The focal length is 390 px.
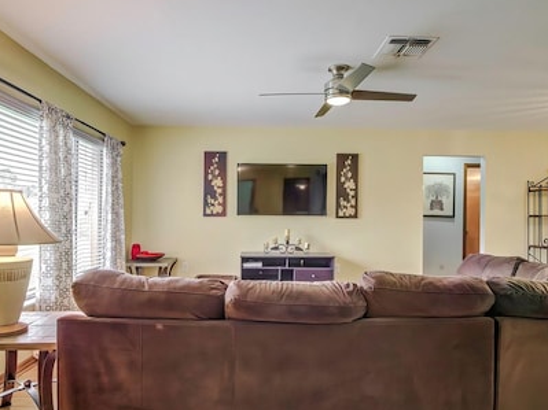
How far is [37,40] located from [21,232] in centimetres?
162

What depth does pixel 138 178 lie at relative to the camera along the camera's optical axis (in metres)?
5.29

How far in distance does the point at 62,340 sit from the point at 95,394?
0.89ft

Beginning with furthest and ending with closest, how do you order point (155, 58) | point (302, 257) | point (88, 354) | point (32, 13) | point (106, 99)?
point (302, 257)
point (106, 99)
point (155, 58)
point (32, 13)
point (88, 354)

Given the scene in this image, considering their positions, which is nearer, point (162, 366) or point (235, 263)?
point (162, 366)

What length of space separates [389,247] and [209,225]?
253 centimetres

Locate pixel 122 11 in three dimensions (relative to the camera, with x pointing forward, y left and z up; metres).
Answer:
(2.34, 0.92, 1.17)

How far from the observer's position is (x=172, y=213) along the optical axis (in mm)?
5297

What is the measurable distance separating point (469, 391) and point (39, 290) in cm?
295

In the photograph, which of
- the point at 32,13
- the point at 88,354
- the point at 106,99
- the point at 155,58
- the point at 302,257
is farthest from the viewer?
the point at 302,257

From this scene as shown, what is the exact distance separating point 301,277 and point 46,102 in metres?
3.29

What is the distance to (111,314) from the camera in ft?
5.36

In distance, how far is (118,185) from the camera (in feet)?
14.4

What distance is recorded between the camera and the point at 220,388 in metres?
1.64

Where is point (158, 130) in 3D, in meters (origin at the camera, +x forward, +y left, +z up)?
(5.32, 1.60, 1.02)

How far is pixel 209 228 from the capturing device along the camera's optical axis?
5321mm

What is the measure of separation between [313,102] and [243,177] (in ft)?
5.23

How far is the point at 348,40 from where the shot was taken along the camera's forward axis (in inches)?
107

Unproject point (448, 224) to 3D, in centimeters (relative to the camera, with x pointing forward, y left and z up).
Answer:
(651, -290, -33)

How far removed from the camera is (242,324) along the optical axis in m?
1.64

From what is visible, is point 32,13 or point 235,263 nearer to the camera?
point 32,13

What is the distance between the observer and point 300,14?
2390 millimetres

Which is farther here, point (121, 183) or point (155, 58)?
point (121, 183)
